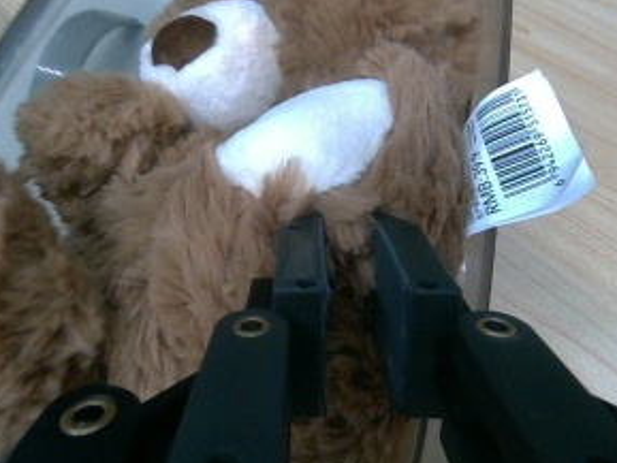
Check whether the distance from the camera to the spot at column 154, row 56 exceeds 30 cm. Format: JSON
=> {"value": false}
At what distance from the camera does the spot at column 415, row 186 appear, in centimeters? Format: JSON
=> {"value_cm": 11.4}
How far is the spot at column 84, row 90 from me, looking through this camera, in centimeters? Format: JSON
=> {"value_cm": 16.1}
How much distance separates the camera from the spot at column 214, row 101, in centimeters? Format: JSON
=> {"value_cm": 16.6}
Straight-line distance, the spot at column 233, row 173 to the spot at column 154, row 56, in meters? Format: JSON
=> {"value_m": 0.089}
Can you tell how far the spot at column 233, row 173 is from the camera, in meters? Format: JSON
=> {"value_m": 0.109}
